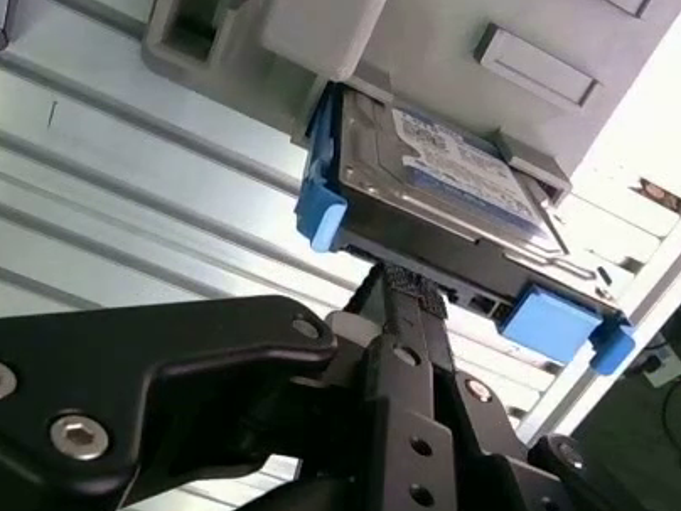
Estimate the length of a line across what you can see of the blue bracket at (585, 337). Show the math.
True span ≈ 4.1 cm
Edge pixels: (512, 312), (630, 352)
Span in the image = √((630 - 512)² + (352 - 312)²) = 125 px
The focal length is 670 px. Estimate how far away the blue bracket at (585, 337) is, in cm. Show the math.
Depth = focal length × true span / span in the image = 670 × 4.1 / 125 = 22.0 cm
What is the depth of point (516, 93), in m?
0.318
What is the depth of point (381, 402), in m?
0.100
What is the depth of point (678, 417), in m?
1.468
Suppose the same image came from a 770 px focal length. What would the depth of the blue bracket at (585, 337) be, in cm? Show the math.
Depth = focal length × true span / span in the image = 770 × 4.1 / 125 = 25.3 cm
